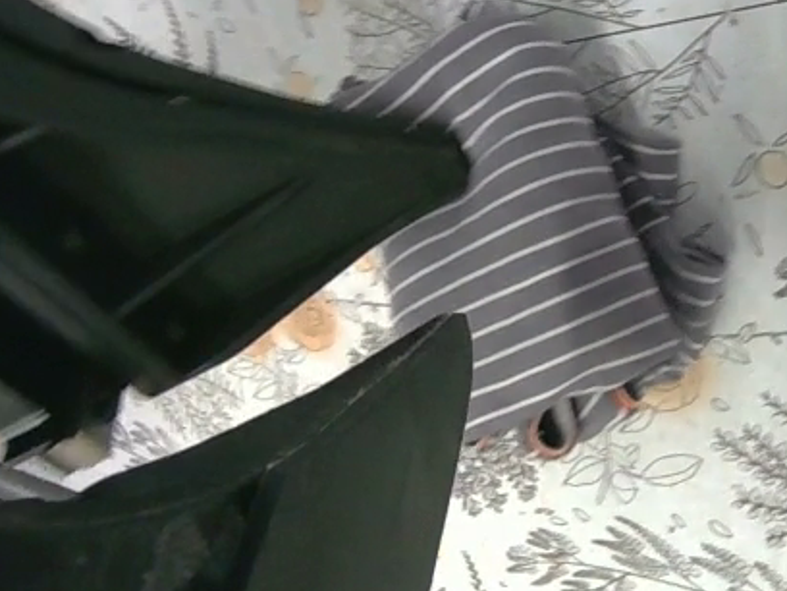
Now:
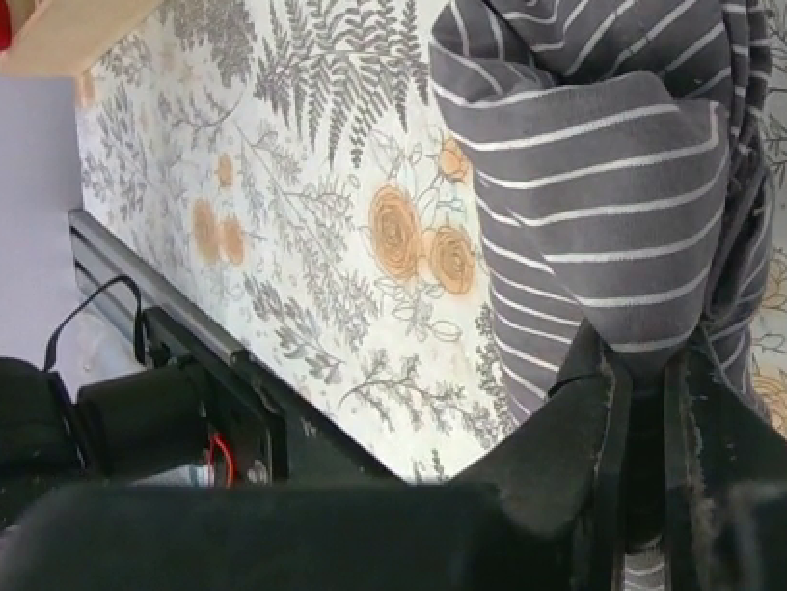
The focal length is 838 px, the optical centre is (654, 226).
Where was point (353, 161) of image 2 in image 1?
hidden
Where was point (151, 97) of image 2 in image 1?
out of view
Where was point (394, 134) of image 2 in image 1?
hidden
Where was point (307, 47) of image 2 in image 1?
hidden
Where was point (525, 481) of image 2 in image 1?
on the gripper
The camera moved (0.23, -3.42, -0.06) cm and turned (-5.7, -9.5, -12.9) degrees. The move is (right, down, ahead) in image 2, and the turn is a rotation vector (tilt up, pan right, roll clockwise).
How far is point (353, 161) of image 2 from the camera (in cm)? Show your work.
Match in image 1: hidden, so can't triangulate
Estimated depth ≈ 36.0 cm
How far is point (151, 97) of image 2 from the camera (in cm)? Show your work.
Match in image 1: out of view, so can't triangulate
Estimated depth ≈ 52.4 cm
